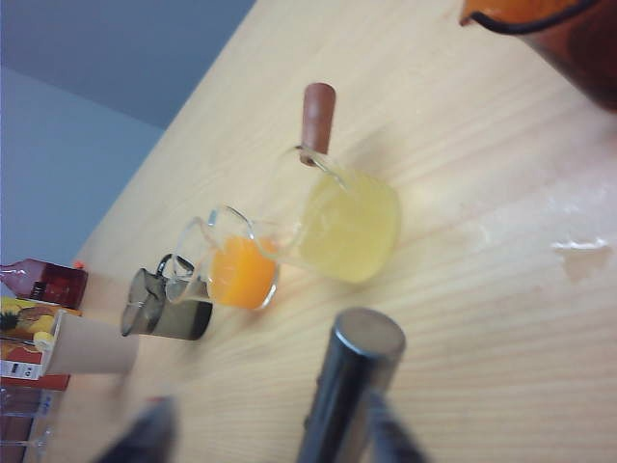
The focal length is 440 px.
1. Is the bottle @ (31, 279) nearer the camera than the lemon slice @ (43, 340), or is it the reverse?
the lemon slice
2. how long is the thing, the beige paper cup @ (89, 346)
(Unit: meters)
0.092 m
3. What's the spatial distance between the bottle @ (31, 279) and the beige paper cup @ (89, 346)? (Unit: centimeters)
60.2 cm
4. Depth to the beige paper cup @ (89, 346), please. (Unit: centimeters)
51.1 cm
